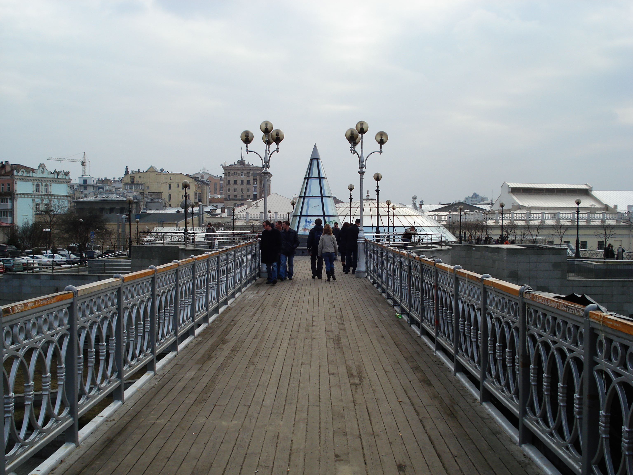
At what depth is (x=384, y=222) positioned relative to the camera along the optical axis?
49500 millimetres

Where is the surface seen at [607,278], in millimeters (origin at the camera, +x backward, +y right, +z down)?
(-23781, 14031, 1959)

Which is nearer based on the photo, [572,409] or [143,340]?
[572,409]

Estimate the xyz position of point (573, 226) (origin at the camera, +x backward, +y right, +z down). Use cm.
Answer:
(-6119, 3186, -139)

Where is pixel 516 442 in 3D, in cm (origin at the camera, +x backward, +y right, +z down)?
(-373, 151, 155)

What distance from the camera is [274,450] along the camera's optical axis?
3.60m

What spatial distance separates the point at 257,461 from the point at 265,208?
13379 millimetres

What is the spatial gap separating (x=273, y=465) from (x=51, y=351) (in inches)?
65.5

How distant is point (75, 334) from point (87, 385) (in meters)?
0.55

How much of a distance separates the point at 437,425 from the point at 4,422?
10.2 feet

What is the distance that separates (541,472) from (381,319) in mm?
5421

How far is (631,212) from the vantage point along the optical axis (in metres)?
66.3

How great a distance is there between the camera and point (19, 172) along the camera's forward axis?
74.1m

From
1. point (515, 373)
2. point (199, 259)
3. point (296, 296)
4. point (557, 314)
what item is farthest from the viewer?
point (296, 296)

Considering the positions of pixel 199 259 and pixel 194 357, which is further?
pixel 199 259

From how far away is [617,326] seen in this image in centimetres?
244

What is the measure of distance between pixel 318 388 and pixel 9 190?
81937 millimetres

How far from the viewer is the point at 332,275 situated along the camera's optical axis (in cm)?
1390

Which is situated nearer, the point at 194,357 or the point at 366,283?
the point at 194,357

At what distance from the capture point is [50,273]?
2838 centimetres

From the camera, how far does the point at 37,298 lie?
3102mm

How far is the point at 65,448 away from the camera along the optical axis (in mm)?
3547

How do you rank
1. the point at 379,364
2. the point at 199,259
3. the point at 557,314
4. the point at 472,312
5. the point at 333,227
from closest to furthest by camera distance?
the point at 557,314, the point at 472,312, the point at 379,364, the point at 199,259, the point at 333,227
